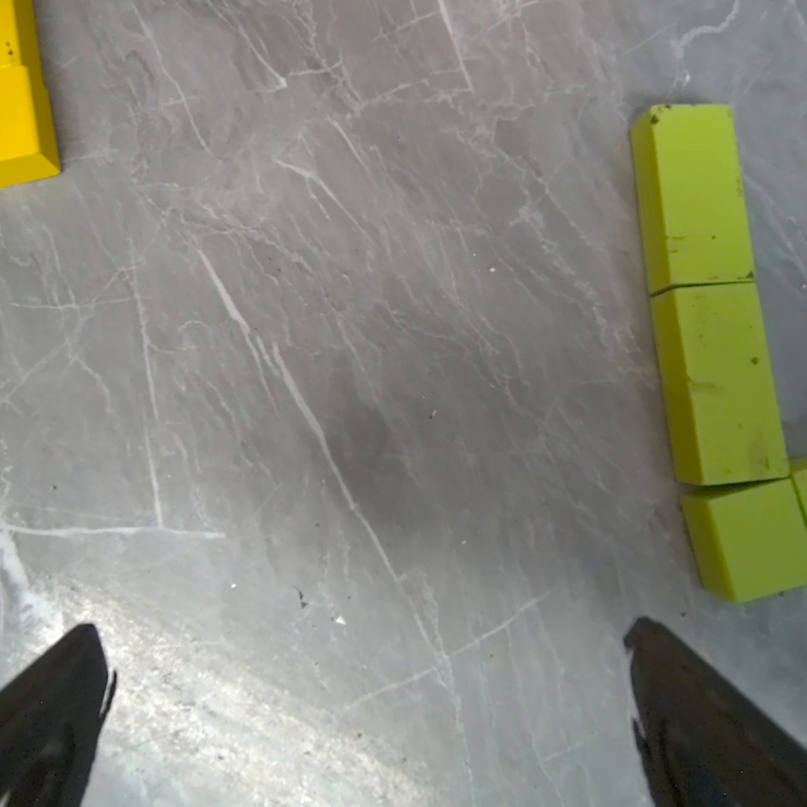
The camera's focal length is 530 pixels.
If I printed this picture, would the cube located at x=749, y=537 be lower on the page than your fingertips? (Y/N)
N

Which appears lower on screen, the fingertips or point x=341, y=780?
point x=341, y=780

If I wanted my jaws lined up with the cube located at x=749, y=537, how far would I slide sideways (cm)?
12 cm right

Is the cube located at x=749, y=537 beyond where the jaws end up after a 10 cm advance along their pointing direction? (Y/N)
N

